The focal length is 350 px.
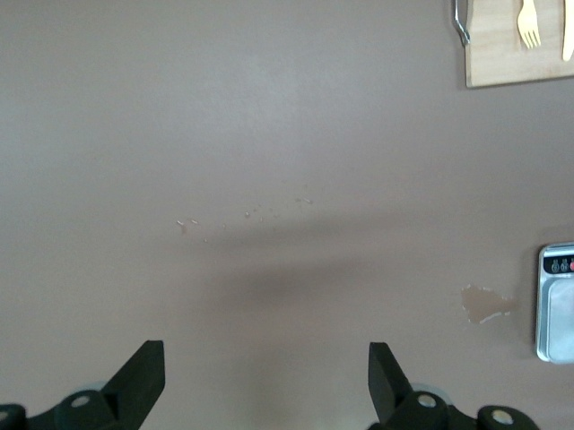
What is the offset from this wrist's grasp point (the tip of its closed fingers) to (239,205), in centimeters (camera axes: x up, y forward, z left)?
(8.3, 37.9, 6.8)

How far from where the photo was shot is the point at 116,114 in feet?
1.691

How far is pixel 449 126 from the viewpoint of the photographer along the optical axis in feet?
1.718

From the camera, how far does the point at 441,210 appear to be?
0.548 metres

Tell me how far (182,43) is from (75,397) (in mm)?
508

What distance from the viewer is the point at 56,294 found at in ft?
1.862

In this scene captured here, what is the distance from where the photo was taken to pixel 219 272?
0.564 meters

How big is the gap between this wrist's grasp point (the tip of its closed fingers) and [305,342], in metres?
0.450

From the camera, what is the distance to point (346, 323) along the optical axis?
1.911ft

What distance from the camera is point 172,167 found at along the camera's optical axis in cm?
53.1

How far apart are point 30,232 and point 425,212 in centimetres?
62.8

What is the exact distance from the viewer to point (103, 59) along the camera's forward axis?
0.501 meters

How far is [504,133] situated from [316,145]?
0.946 ft

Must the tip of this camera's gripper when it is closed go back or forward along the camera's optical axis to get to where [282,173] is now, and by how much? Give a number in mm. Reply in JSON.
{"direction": "forward", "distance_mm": 371}

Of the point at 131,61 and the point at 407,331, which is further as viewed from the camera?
the point at 407,331

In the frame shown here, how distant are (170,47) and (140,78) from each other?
0.210ft

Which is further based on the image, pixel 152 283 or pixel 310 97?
pixel 152 283

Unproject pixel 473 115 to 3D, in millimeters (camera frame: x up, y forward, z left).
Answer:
(157, 521, -278)

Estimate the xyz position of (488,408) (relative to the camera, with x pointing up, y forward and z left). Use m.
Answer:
(-0.055, 0.100, -0.058)

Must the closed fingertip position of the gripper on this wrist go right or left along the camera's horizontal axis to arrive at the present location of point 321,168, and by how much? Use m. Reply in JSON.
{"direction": "right", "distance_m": 0.059}

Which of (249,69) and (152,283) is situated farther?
(152,283)

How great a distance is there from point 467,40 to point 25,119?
2.169 ft

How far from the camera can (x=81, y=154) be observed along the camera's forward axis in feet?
1.725

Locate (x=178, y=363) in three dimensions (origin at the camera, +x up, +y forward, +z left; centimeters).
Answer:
(-24.8, 59.3, 19.2)

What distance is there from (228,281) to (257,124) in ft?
0.835
